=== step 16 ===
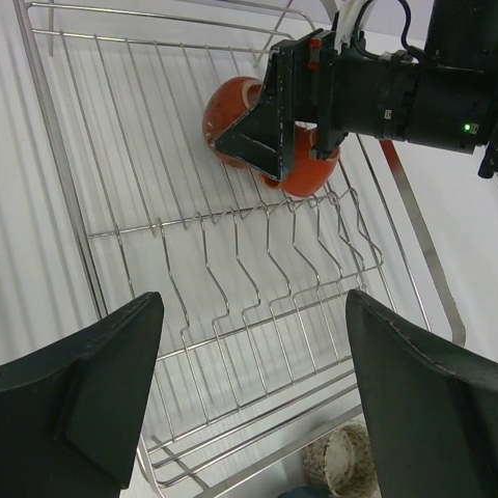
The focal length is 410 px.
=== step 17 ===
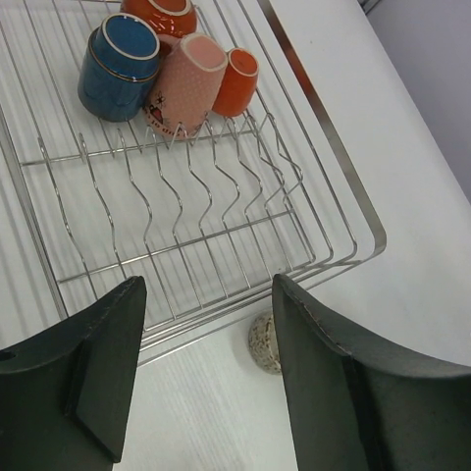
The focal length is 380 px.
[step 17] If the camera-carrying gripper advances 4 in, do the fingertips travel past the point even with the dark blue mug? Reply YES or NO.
NO.
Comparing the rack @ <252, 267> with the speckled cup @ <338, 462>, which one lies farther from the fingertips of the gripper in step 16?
The speckled cup.
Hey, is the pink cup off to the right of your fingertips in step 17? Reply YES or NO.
NO.
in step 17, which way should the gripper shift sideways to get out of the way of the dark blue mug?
Right.
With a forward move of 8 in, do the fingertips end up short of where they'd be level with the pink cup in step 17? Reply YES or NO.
YES.
